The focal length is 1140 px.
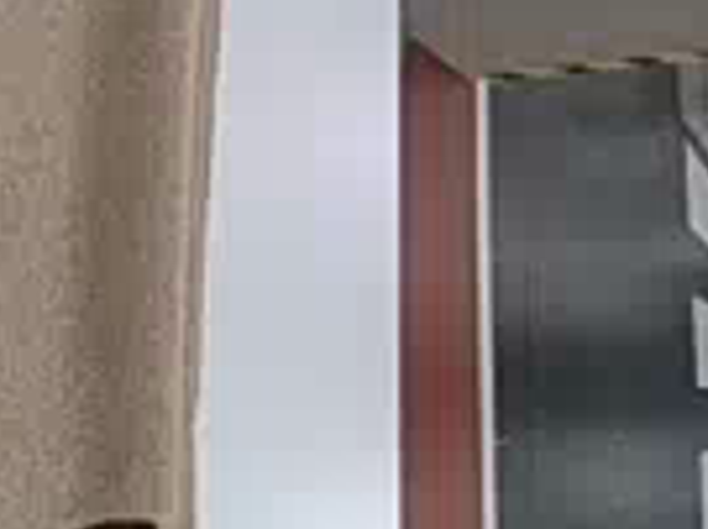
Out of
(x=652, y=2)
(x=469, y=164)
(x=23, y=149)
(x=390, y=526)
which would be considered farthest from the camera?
(x=469, y=164)

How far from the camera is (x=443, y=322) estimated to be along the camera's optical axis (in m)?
3.010

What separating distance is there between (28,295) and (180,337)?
0.157ft

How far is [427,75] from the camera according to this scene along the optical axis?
9.741ft

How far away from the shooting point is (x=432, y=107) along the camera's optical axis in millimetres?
2988

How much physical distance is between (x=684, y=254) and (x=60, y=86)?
6.299 metres

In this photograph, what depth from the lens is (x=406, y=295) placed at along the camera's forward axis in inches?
111.00

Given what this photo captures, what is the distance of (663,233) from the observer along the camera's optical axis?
19.133ft

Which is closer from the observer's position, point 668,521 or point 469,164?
point 469,164

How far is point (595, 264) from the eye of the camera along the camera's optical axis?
14.654ft

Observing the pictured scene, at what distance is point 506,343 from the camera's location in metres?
3.449

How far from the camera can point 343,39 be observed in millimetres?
557

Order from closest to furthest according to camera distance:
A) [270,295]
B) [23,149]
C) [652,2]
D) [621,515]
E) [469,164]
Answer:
[23,149], [270,295], [652,2], [469,164], [621,515]

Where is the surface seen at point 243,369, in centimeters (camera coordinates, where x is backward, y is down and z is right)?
(-46.4, 4.1, -4.0)

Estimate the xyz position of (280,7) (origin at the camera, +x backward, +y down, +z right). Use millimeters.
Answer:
(-504, -111, -29)

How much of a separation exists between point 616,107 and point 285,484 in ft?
15.403

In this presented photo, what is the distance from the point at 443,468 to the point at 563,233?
1374 millimetres

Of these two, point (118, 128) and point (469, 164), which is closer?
point (118, 128)

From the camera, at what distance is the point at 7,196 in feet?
1.147

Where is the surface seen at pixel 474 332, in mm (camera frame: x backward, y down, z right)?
(-3187, 190, 342)

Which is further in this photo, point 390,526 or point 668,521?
point 668,521

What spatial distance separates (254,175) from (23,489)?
17.5 cm

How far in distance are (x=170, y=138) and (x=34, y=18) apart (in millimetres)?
51
